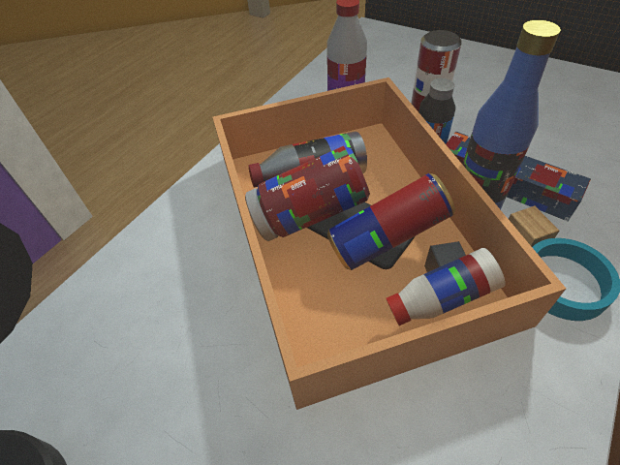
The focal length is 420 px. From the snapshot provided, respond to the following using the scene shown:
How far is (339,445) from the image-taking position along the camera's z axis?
37.5cm

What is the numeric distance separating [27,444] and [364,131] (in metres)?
0.551

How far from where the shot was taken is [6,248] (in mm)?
232

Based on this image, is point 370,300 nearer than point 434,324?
No

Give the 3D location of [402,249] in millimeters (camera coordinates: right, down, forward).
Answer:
(109, 20, 494)

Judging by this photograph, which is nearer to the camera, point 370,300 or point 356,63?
point 370,300

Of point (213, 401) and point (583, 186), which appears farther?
point (583, 186)

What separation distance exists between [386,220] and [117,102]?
2.421 metres

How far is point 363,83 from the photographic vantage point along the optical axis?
23.79 inches

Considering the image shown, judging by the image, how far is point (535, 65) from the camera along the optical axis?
37.7 cm

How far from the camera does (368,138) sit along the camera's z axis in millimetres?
639

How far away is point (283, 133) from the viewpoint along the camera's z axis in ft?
2.023

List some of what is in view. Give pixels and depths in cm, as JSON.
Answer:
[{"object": "jar", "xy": [307, 194], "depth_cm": 46.5}, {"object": "bottle", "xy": [346, 47], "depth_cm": 56.9}, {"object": "block", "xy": [533, 225], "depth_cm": 49.9}]

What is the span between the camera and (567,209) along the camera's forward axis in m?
0.511

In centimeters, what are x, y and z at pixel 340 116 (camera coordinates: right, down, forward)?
(4.5, -17.2, 62.7)

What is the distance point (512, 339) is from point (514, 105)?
0.233m

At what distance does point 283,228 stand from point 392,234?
0.405ft

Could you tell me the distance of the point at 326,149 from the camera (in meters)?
0.532
